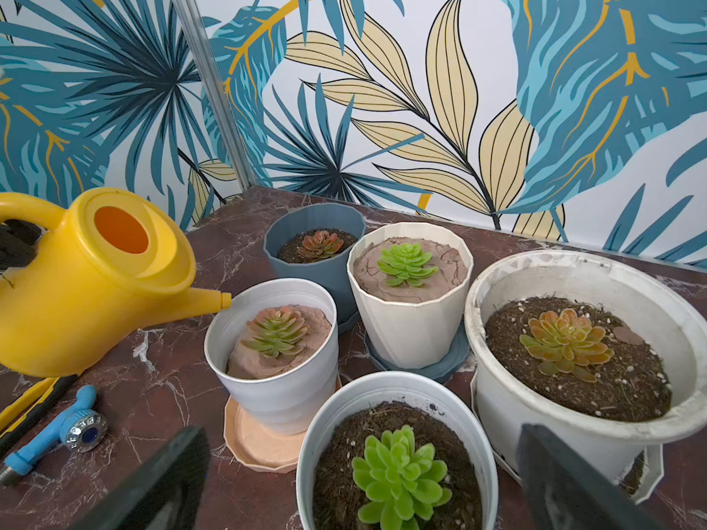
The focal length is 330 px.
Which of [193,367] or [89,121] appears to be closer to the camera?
[193,367]

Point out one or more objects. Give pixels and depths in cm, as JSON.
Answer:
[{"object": "green succulent", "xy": [399, 477], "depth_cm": 21.2}, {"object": "yellow watering can", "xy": [78, 291], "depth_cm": 22.9}, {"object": "white pot", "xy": [275, 397], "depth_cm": 30.0}]

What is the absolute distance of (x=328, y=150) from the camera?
28.59 inches

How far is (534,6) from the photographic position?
1.371 ft

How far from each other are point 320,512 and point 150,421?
290 millimetres

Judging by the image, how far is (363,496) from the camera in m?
0.233

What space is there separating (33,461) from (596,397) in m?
0.572

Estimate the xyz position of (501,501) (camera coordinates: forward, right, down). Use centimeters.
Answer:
(29.4, 13.1, 19.4)

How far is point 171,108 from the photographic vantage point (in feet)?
2.394

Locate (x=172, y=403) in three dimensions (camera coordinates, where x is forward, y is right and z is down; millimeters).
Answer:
(426, -228, 162)

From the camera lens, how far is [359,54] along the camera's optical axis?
57.4 centimetres

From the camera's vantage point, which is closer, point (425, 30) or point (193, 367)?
point (193, 367)

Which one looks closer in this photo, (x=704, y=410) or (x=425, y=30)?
(x=704, y=410)

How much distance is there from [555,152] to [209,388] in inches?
23.36

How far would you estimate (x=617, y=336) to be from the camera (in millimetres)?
279

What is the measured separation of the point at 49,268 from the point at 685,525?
51.2 cm

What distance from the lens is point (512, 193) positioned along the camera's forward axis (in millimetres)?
567

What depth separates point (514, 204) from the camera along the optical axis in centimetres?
57.4
